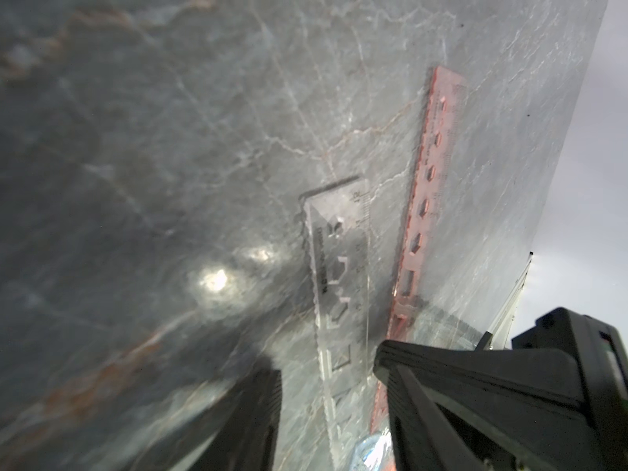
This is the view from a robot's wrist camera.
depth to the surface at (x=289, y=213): 8 cm
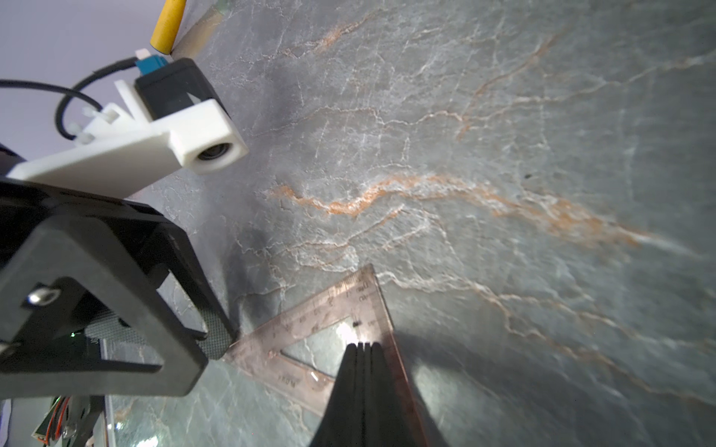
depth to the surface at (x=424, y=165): 11 cm
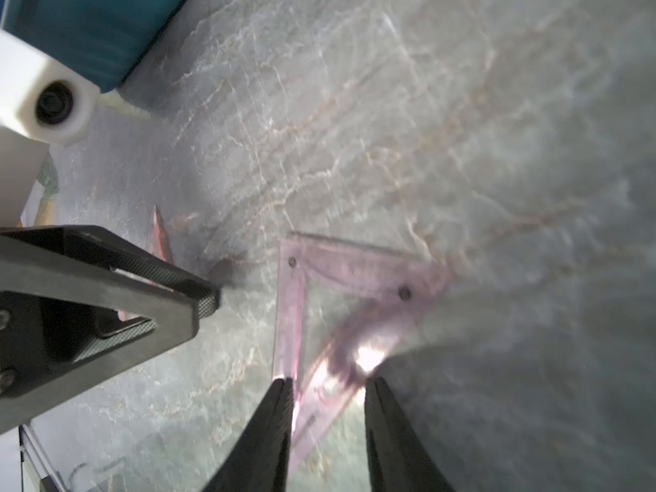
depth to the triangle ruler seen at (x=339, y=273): 11 cm
